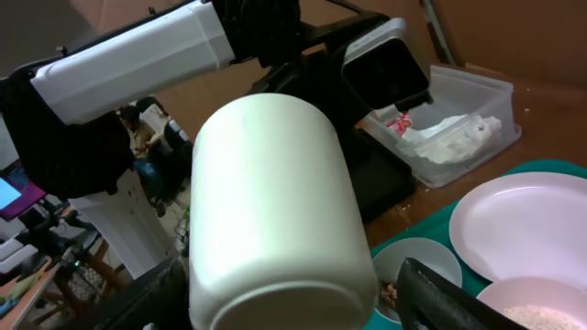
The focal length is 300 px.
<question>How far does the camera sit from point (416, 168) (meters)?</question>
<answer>0.548 meters from the camera.</answer>
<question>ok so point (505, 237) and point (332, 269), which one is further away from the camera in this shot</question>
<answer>The farther one is point (505, 237).</answer>
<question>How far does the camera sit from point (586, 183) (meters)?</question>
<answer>0.377 meters, roughly.</answer>
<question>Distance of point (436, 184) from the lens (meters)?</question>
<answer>Close to 0.526 meters.</answer>
